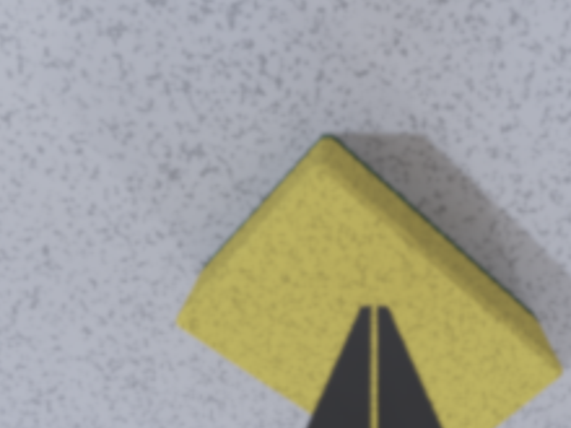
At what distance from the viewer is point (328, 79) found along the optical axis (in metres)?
0.192

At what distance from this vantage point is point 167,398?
24.7 cm

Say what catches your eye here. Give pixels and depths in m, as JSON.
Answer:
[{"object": "sponge", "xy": [367, 260], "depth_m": 0.172}]

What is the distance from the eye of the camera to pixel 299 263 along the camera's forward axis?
0.175 metres

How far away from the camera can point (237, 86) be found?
197 mm

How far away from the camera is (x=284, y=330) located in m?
0.185
